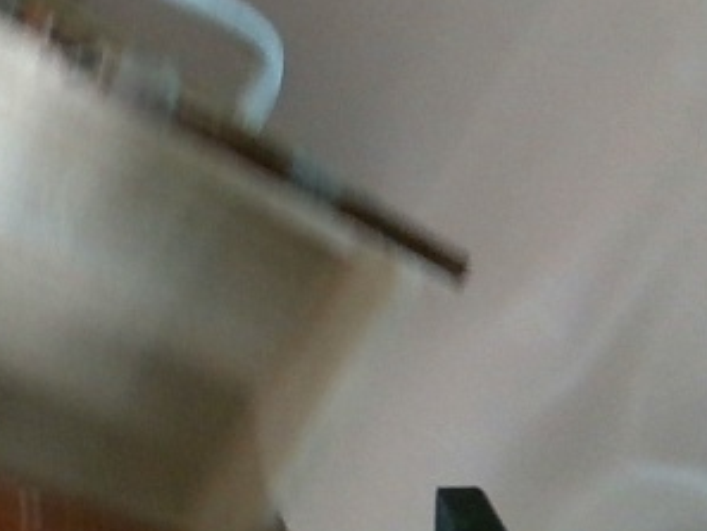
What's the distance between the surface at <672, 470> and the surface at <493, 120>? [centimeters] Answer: About 30.5 centimeters, straight-line.
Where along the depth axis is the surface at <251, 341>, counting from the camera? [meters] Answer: Estimated at 0.355 meters.
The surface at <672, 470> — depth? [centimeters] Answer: Its depth is about 69.1 centimeters.
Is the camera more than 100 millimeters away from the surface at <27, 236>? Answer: yes
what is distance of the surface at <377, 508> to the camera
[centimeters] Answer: 59.2 centimeters.
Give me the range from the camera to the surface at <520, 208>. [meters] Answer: The depth is 0.563 meters.
